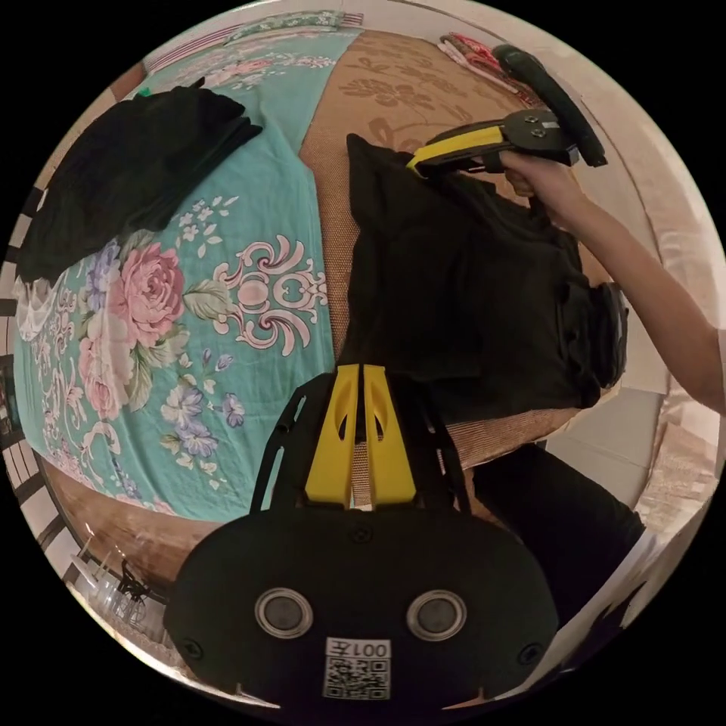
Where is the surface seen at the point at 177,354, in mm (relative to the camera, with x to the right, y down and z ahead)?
(-213, -19, 183)

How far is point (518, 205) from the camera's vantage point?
0.273 meters

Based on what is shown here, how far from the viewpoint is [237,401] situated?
201mm

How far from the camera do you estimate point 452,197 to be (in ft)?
0.801

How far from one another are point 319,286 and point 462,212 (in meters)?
0.246

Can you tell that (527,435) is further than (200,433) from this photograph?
Yes

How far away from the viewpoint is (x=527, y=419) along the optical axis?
290mm

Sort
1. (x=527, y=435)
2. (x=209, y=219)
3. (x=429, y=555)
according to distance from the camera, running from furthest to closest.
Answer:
(x=527, y=435) > (x=209, y=219) > (x=429, y=555)

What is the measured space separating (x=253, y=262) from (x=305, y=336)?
10.5 cm

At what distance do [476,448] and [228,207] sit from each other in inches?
17.88

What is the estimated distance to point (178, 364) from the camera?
0.602 ft

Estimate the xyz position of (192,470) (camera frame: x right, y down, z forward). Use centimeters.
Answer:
(-21.3, 12.2, 18.9)

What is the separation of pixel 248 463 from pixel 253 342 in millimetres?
135

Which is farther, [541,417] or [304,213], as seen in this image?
[541,417]

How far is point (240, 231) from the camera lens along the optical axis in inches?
7.48

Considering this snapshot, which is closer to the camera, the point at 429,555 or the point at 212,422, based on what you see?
the point at 429,555

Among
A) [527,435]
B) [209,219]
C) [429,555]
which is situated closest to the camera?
[429,555]

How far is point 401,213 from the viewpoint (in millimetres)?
226

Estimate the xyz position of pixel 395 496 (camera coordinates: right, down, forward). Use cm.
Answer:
(0.9, 4.1, 6.2)

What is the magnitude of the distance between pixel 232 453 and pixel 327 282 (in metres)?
0.219

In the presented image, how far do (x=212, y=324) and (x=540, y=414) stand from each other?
50.6cm

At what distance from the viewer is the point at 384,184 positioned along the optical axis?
0.218 meters

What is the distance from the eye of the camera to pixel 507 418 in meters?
0.274
